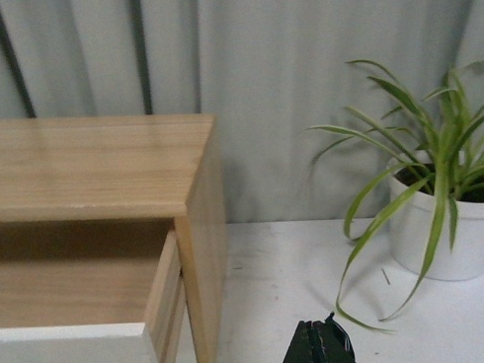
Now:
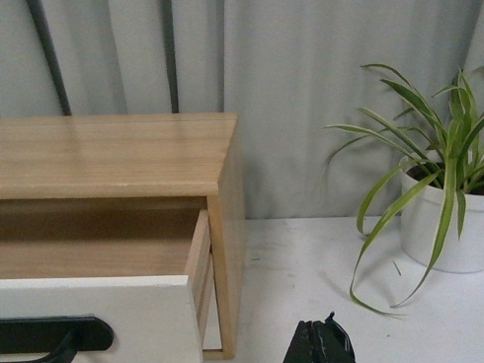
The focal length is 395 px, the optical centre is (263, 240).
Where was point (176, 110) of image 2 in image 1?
[149, 111]
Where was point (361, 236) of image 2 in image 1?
[348, 241]
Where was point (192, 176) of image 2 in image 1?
[158, 193]
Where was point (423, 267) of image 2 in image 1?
[413, 276]
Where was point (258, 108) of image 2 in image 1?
[238, 108]
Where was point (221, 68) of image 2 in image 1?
[197, 65]
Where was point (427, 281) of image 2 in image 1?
[417, 291]
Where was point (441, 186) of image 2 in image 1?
[431, 193]
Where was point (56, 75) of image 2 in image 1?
[17, 73]
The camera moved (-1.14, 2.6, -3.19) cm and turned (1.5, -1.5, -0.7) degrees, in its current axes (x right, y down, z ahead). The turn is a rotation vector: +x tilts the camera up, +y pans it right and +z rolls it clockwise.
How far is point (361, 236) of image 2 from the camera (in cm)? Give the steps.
Same point in image 1: (348, 241)
Lens distortion: small
Corrected for the turn = (348, 241) rotated by (-1.5, 1.5, 0.7) degrees = (359, 252)
Shift in y = 252 - 236 = 16 px
Pixels from centre = 252 - 240 = 12 px
Depth = (focal length * move down - pixels from centre * move ahead) / shift = (395 * 2.6 - 12 * (-3.19)) / 16 = (1027 - (-38.28)) / 16 = 1065.28 / 16 = 66.6 cm
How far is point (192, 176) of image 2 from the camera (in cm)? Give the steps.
Same point in image 1: (158, 193)
Lens distortion: small
Corrected for the turn = (158, 193) rotated by (-1.5, 1.5, 0.7) degrees = (170, 203)
Shift in y = 203 - 176 = 27 px
Pixels from centre = 203 - 240 = -37 px
Depth = (focal length * move down - pixels from centre * move ahead) / shift = (395 * 2.6 - (-37) * (-3.19)) / 27 = (1027 - 118.03) / 27 = 908.97 / 27 = 33.7 cm
